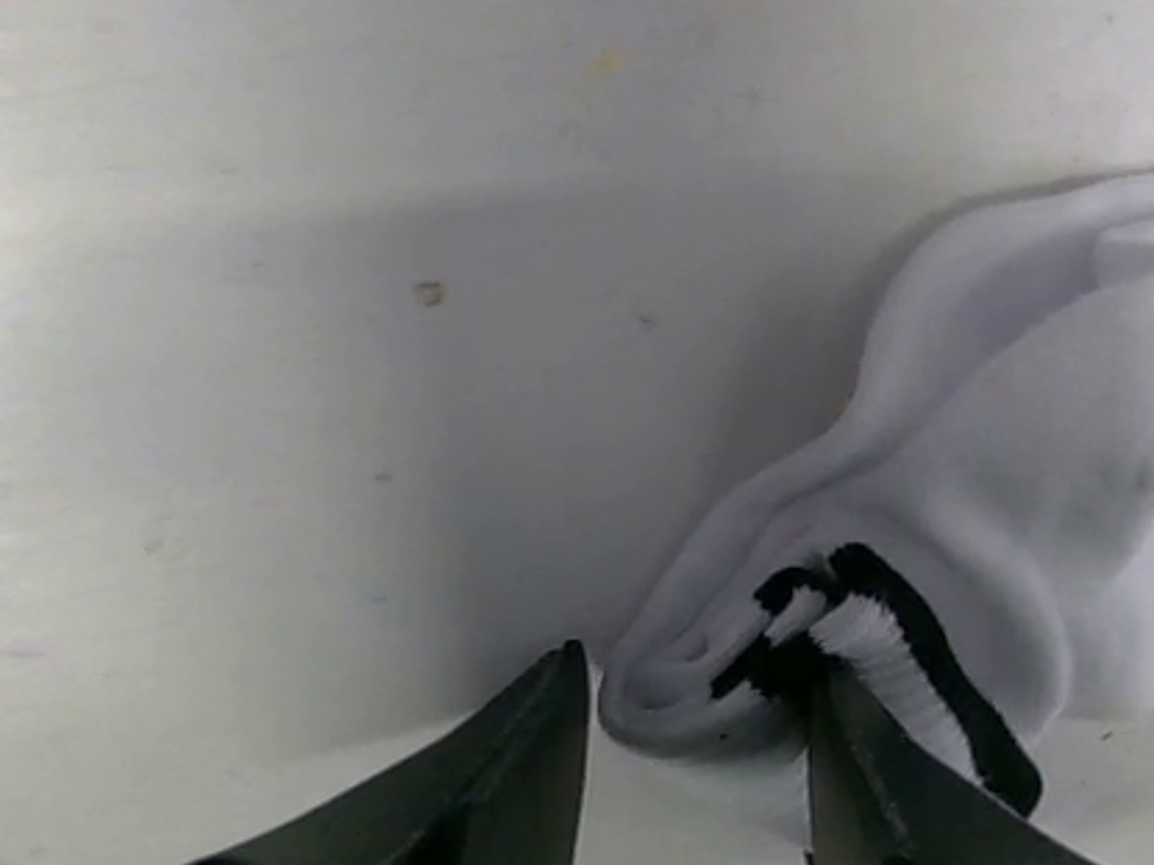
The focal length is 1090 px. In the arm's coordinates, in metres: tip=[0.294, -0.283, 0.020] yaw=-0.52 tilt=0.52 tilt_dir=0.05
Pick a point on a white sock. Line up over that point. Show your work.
White sock: at (1135, 382)
Where the gripper would land: (676, 649)
Gap right in the image ≈ 0.074 m
Gap up in the image ≈ 0.028 m
Image right, in the arm's axes = (cos(yaw), sin(yaw)) = (cos(-0.52), sin(-0.52)) = (0.868, -0.497)
Image up, in the arm's axes = (-sin(yaw), cos(yaw)) = (0.497, 0.868)
Move = gap right · image right + gap up · image up = 0.074 · (0.868, -0.497) + 0.028 · (0.497, 0.868) = (0.078, -0.012) m
Target = tip + move = (0.294, -0.283) + (0.078, -0.012) = (0.372, -0.295) m
Length of the move = √(0.078² + (-0.012)²) = 0.079 m
Lined up to begin with (within 0.02 m)? 0.079 ≥ 0.02, so no
